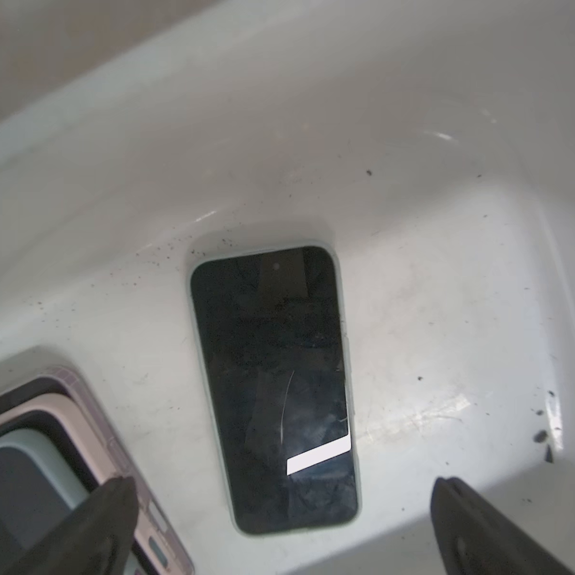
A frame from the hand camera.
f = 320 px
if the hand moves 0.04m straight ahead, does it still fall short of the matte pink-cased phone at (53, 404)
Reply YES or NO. YES
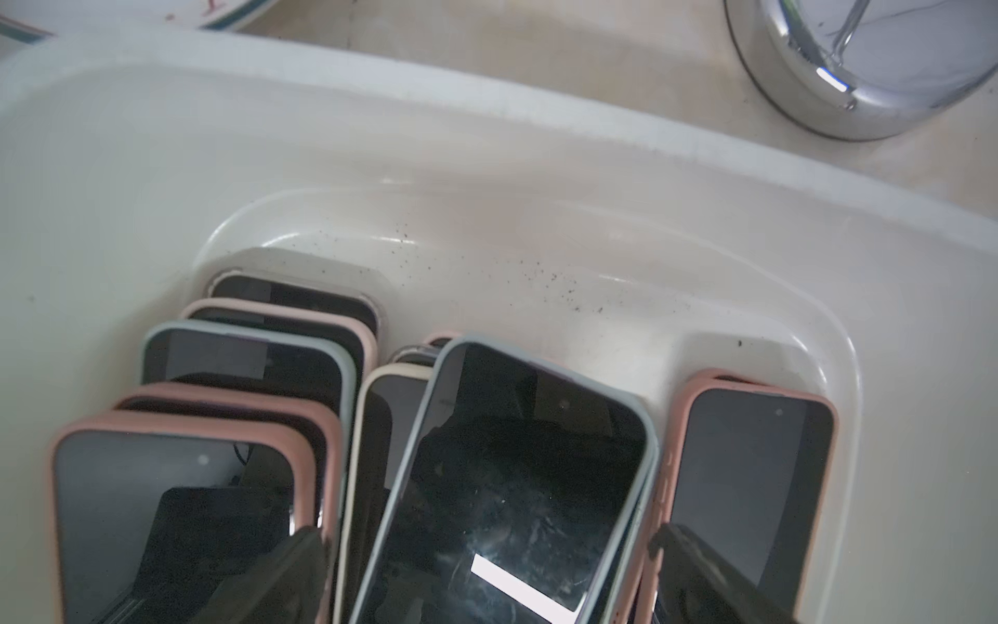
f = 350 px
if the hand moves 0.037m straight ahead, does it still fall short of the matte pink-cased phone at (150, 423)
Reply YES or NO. NO
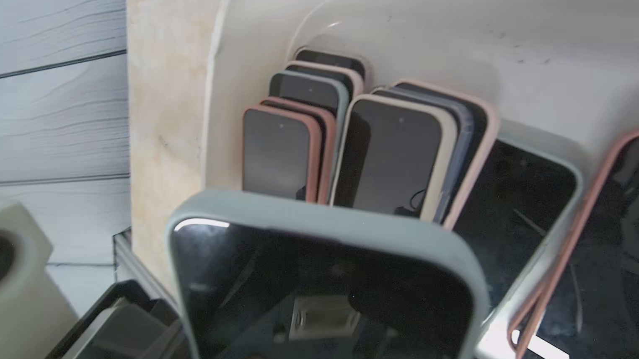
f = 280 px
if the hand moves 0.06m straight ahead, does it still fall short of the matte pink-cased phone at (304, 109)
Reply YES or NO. YES
